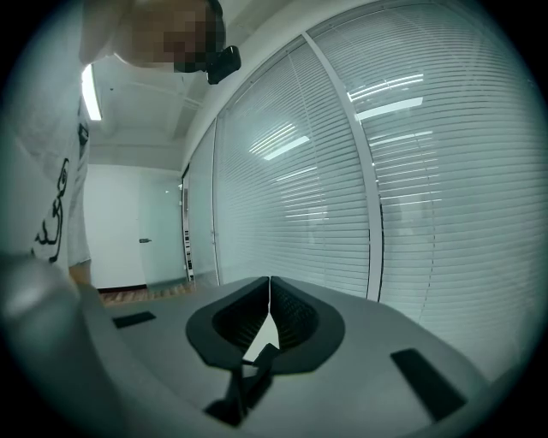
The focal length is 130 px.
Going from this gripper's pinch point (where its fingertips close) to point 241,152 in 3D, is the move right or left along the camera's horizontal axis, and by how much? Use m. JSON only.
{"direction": "left", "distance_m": 0.209}

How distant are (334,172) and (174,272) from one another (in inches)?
129.70

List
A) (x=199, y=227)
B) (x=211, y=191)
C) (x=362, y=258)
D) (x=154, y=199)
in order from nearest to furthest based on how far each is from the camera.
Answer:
(x=362, y=258), (x=211, y=191), (x=199, y=227), (x=154, y=199)

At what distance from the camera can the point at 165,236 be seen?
2.213 m

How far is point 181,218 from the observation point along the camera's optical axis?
2452 mm

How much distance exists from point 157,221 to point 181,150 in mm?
1734

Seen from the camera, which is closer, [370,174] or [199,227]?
[370,174]

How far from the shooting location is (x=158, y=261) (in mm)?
2064

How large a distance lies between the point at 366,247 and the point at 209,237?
1.184m

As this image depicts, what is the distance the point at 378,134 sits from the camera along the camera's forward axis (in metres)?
0.280

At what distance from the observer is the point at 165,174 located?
2.271 metres

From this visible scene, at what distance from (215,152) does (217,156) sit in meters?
0.091

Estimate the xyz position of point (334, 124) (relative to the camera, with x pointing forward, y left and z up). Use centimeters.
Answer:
(37.7, -21.1, 32.7)

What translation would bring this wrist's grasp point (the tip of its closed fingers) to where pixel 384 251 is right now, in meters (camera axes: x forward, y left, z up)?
(0.179, -0.306, -0.044)

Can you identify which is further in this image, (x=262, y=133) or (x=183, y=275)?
(x=183, y=275)

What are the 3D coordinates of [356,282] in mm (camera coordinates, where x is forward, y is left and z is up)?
(346, -261, -211)

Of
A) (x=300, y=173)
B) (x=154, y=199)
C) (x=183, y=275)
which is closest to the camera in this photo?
(x=300, y=173)

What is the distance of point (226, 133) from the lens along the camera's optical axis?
0.926m

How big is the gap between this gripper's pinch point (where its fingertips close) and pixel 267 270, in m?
0.558

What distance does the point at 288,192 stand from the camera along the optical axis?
20.69 inches

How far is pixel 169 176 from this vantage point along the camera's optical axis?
233.6cm

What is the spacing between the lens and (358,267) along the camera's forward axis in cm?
34.7

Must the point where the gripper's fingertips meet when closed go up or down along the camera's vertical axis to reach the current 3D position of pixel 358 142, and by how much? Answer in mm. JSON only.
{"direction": "up", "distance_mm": 266}

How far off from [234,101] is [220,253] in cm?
130.7

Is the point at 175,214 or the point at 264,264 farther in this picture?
the point at 175,214

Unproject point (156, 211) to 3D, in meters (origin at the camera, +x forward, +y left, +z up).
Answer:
(2.118, 2.442, 0.102)

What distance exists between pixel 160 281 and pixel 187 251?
88.8 centimetres
